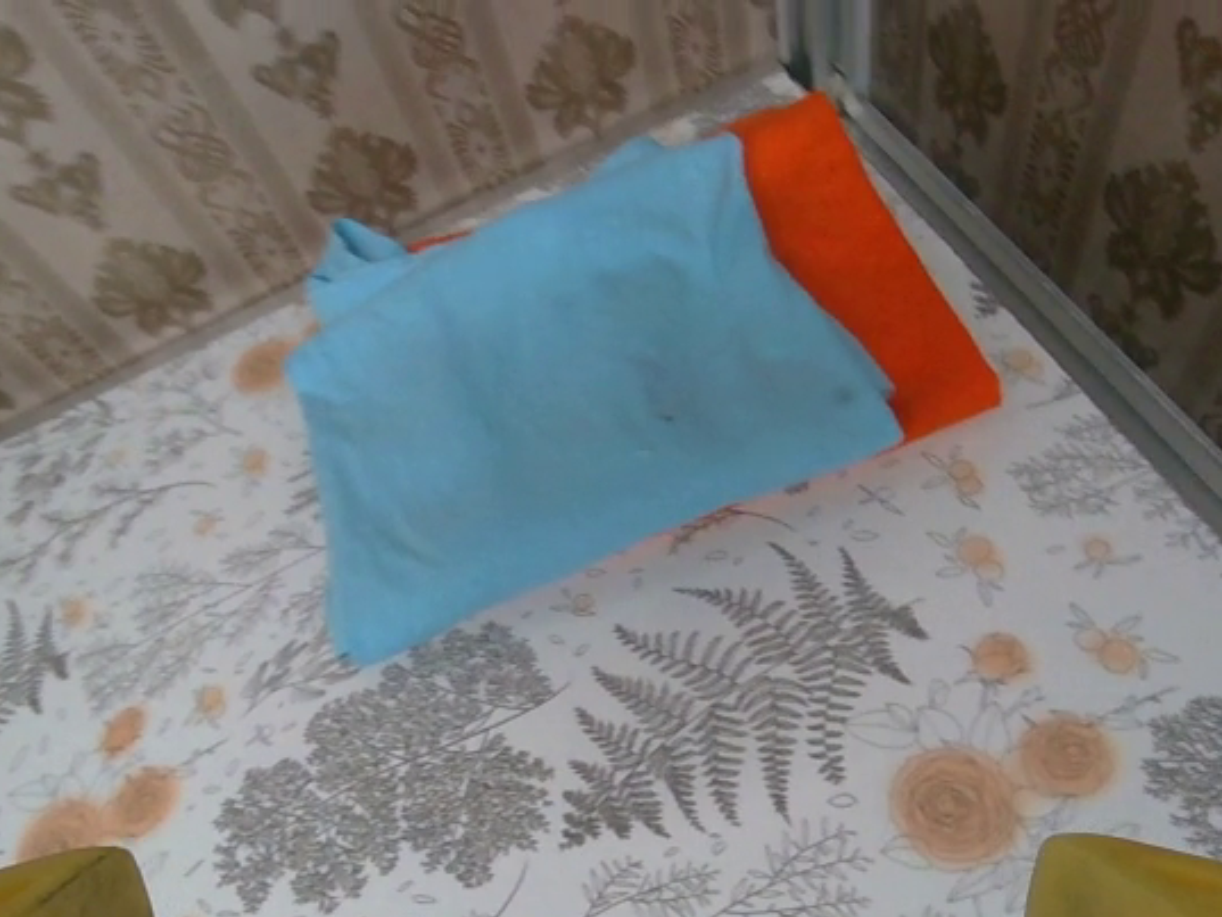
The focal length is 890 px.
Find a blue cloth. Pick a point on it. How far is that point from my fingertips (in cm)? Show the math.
Where the fingertips would meet: pixel (589, 883), depth ≈ 9.3 cm
Blue cloth: pixel (538, 392), depth ≈ 37.7 cm
Forward = object depth - fingertip depth = 37.7 - 9.3 = 28.4 cm
Right of the fingertips ≈ -1.8 cm
Down from the fingertips ≈ -10.0 cm
Distance = √(forward² + right² + down²) = √(28.4² + (-1.8)² + (-10.0)²) = 30.2 cm
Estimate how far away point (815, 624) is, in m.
0.34
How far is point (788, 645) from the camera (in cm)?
34.3
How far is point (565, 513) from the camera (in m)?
0.35
